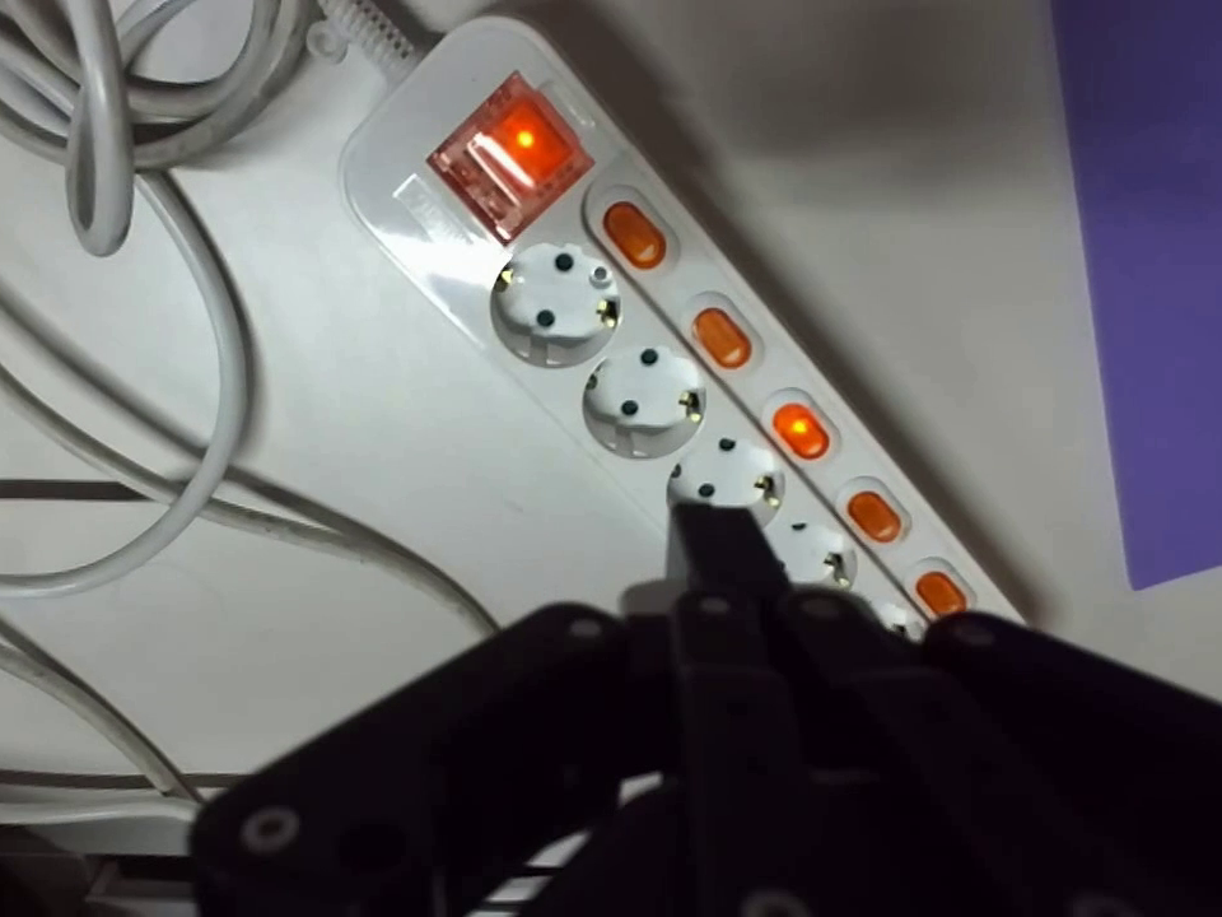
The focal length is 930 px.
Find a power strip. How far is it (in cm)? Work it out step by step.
Position in the image: (518, 208)
Edge pixels: (584, 449), (762, 302)
Size in the image = √((762 − 584)² + (449 − 302)²) = 231 px
Physical size ≈ 7.1 cm
Distance from the camera = focal length × physical size ÷ size in the image = 930 × 7.1 ÷ 231 = 28.6 cm
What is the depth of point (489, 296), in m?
0.280
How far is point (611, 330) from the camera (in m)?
0.292
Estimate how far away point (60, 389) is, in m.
0.334
